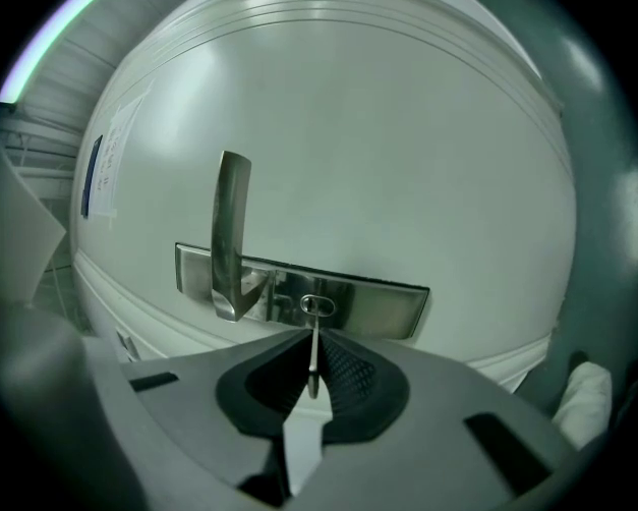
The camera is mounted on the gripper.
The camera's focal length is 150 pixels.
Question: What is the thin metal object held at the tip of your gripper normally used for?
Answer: It is normally used for locking and unlocking a lock.

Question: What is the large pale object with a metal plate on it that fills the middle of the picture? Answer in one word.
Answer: Door

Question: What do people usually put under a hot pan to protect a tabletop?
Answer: A trivet or heatproof mat

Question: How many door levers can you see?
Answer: There is one door lever.

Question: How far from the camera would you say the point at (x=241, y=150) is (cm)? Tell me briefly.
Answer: Roughly 14.4cm.

